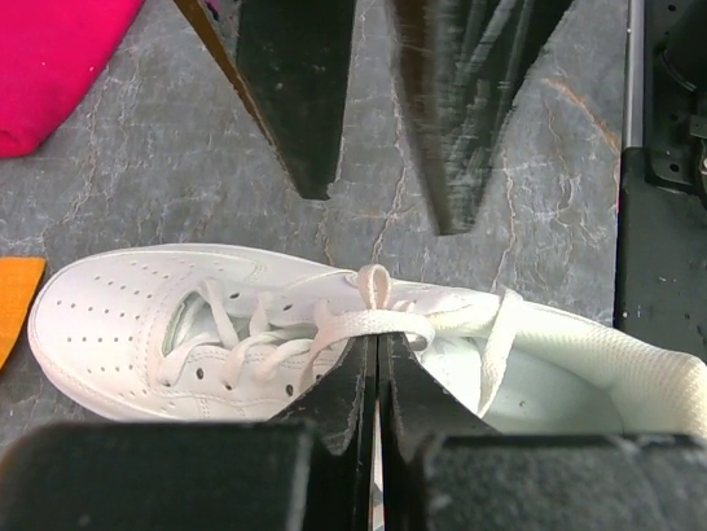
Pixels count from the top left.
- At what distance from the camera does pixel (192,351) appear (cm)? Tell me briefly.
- The camera is separated from pixel (192,351) by 19.5 centimetres.
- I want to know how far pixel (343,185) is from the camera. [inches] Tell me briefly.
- Seen from the camera, pixel (343,185) lies at a depth of 12.2 inches.
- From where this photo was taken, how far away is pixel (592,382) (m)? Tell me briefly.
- Measured from the camera, pixel (592,382) is 0.201 metres away.
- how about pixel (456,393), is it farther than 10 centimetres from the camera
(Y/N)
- Y
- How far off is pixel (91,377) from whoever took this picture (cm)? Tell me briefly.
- The distance from the camera to pixel (91,377) is 21.6 centimetres.
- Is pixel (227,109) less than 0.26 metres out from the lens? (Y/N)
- N
